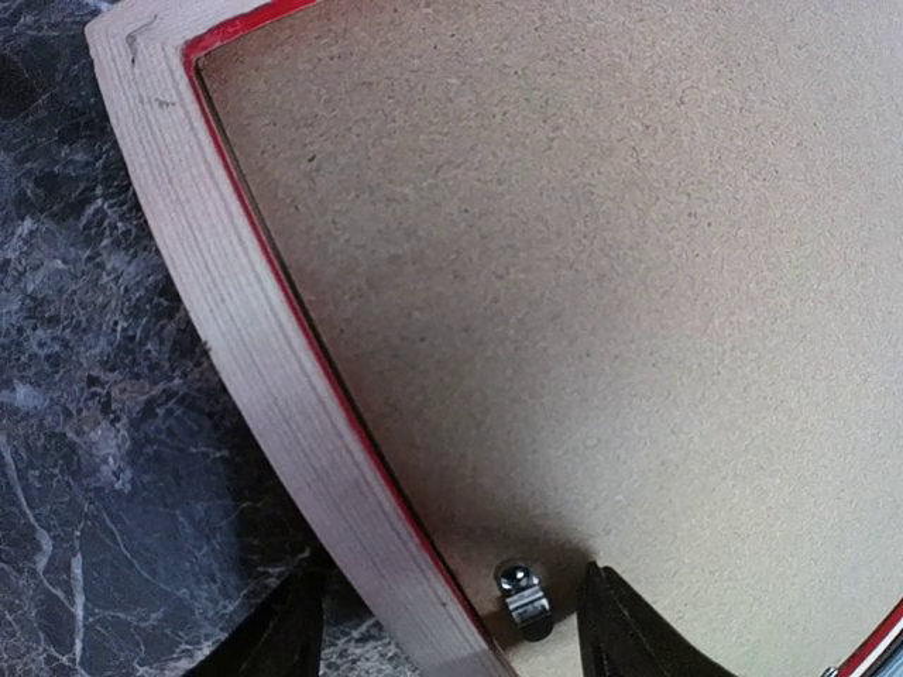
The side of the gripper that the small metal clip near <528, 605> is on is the right.
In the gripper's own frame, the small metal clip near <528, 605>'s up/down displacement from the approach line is 0.008 meters down.
